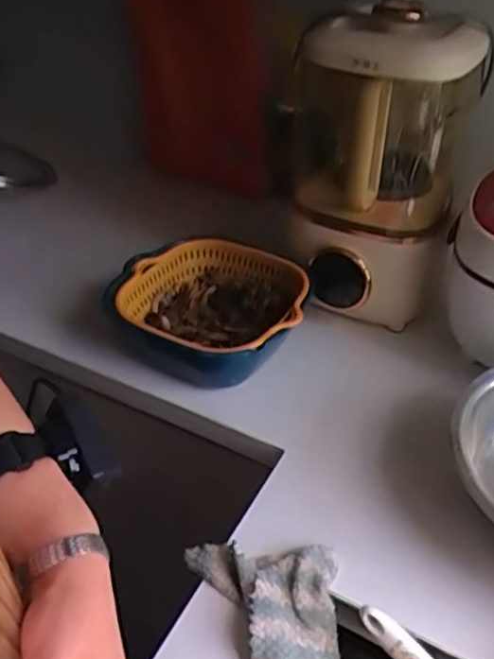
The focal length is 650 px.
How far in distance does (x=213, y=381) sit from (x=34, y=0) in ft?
3.262

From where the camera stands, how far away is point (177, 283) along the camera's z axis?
932 mm

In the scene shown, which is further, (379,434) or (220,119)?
(220,119)

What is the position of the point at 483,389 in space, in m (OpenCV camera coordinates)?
(0.264, 0.066, 0.744)

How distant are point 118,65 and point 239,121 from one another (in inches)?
15.93

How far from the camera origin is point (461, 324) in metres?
0.816

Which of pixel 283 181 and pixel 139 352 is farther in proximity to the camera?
pixel 283 181

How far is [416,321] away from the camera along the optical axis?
0.877 metres

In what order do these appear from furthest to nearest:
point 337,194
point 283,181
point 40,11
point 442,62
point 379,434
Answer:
point 40,11
point 283,181
point 337,194
point 379,434
point 442,62

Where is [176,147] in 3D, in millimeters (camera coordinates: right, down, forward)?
(-137, -356, 1241)

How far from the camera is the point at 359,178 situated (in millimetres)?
836

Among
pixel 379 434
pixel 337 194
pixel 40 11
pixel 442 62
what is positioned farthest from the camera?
pixel 40 11

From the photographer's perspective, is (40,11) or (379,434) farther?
(40,11)

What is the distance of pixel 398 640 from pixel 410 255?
0.446m

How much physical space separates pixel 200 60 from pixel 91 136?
45.7cm

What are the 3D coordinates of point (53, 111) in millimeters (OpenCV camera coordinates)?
(-433, -488, 1407)

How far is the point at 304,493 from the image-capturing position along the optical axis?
80.2 cm

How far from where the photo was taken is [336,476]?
803mm

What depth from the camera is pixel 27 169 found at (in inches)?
50.18

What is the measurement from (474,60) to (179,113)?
584 millimetres

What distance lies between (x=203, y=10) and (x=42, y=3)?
52.8 centimetres

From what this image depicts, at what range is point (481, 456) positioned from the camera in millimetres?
702

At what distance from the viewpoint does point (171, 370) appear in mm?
845
